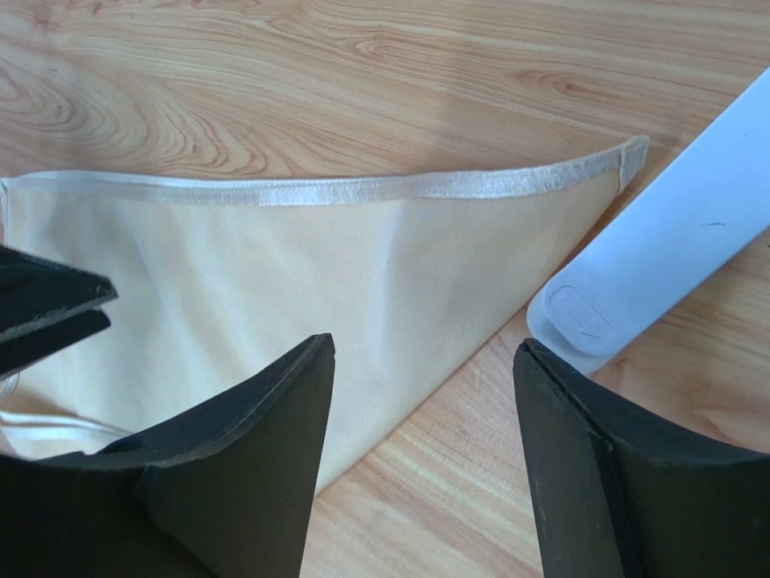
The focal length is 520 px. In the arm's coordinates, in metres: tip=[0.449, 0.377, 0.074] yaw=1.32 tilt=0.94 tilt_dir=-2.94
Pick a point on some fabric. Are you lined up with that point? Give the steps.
Fabric: at (395, 262)
Going straight down, the gripper lands at: (494, 324)
Gap right in the image ≈ -0.044 m
Gap up in the image ≈ 0.024 m
Image right, in the arm's axes = (cos(yaw), sin(yaw)) = (cos(1.32), sin(1.32)) = (0.248, 0.969)
Image up, in the arm's axes = (-sin(yaw), cos(yaw)) = (-0.969, 0.248)
Move = gap right · image right + gap up · image up = -0.044 · (0.248, 0.969) + 0.024 · (-0.969, 0.248) = (-0.034, -0.037) m
Goal = tip + move = (0.449, 0.377) + (-0.034, -0.037) = (0.415, 0.340) m
Length of the move = √((-0.034)² + (-0.037)²) = 0.050 m
Lined up (within 0.02 m)? 0.050 ≥ 0.02, so no
